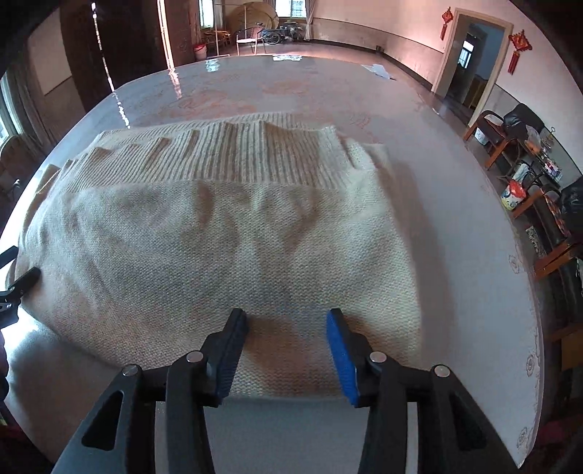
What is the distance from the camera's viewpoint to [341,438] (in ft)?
0.348

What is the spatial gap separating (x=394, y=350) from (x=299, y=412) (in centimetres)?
7.1

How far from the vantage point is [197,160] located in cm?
18.7

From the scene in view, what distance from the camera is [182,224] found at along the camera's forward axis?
0.497 ft

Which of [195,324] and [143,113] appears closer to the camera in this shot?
[195,324]

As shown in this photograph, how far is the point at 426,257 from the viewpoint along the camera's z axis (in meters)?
0.166

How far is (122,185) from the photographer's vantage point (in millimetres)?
170

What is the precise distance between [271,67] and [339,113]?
31.3 centimetres

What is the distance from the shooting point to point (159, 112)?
0.295m

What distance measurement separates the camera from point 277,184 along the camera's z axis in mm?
179

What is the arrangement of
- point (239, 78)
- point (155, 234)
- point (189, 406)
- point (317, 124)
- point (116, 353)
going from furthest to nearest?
point (239, 78), point (317, 124), point (155, 234), point (116, 353), point (189, 406)

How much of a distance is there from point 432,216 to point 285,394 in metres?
0.203

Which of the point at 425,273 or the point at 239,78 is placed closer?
the point at 425,273

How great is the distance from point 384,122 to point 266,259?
0.291m

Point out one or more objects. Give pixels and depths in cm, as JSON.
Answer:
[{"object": "table", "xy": [456, 219], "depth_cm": 18.7}]

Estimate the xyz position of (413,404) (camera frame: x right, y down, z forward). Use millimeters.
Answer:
(90, 106, 114)

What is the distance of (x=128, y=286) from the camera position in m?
0.132

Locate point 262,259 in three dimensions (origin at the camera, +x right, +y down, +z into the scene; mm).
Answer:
(-16, 2, 145)
